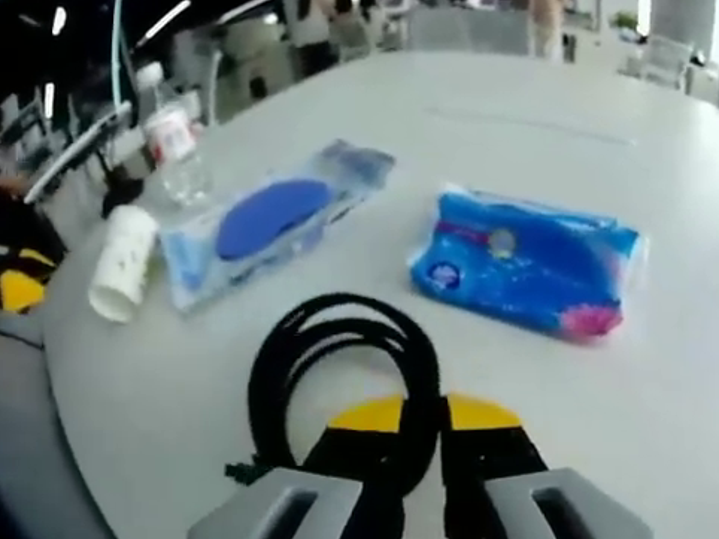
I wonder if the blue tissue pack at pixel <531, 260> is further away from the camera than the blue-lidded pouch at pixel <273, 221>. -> no
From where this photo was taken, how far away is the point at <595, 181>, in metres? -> ~0.224 m
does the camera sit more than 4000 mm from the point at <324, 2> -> no
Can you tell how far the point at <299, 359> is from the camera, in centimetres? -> ~16.7 cm
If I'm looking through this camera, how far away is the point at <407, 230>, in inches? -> ~9.0 in
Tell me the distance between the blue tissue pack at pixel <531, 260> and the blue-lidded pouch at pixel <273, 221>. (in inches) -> ~7.7 in
